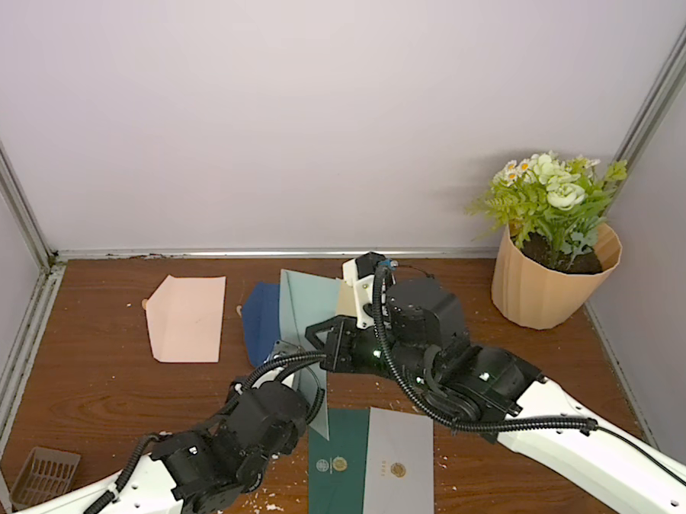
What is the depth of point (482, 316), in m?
1.127
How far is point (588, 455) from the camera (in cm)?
46.8
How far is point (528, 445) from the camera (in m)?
0.504
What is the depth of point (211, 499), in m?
0.546
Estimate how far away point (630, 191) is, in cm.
106.9
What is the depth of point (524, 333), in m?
1.100
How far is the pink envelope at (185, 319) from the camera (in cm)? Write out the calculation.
Endpoints: (147, 319), (223, 319)
True size ≈ 15.4 cm
Apparent size = 223 − 147 = 76 px
Focal length ≈ 550 px
Depth = focal length × true size ÷ apparent size = 550 × 15.4 ÷ 76 = 111.4 cm
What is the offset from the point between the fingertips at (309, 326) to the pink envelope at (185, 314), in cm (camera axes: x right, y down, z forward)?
-23.0, -0.7, 39.5
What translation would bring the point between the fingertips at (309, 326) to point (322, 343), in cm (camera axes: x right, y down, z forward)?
1.4, 2.1, -3.5
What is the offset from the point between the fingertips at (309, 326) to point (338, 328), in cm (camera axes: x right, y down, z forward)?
2.6, -0.1, -9.8
